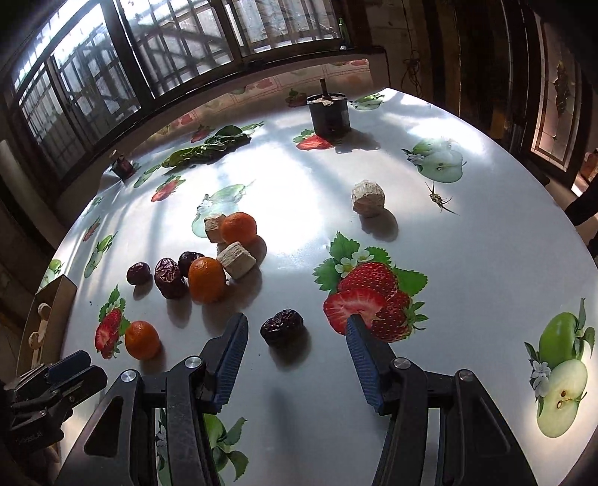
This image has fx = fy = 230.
[request] How far from pixel x=253, y=228 is pixel x=405, y=137, in mm?
[reply] 241
[request] What is the Euclidean distance between pixel x=428, y=255 and pixel x=374, y=376, in mm?
[reply] 112
[request] Pixel x=395, y=257 is how far from the camera, in mm?
[reply] 156
